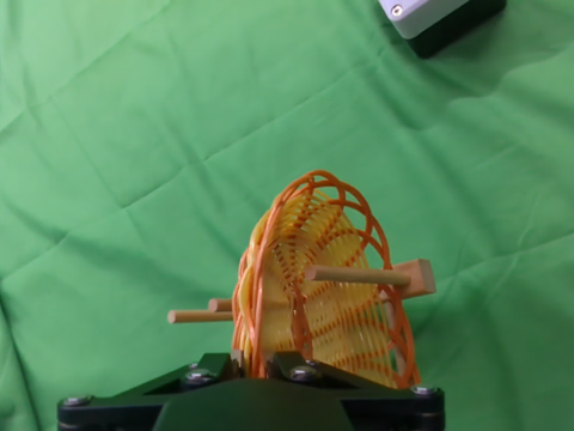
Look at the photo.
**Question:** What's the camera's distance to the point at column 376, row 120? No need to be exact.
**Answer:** 43 cm

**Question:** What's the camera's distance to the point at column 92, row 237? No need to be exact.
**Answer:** 56 cm

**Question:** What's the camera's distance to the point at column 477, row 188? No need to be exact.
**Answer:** 39 cm

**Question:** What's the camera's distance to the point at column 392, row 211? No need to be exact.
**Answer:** 41 cm

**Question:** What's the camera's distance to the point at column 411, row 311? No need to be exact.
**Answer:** 40 cm

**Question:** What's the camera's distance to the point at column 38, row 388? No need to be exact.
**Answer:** 57 cm

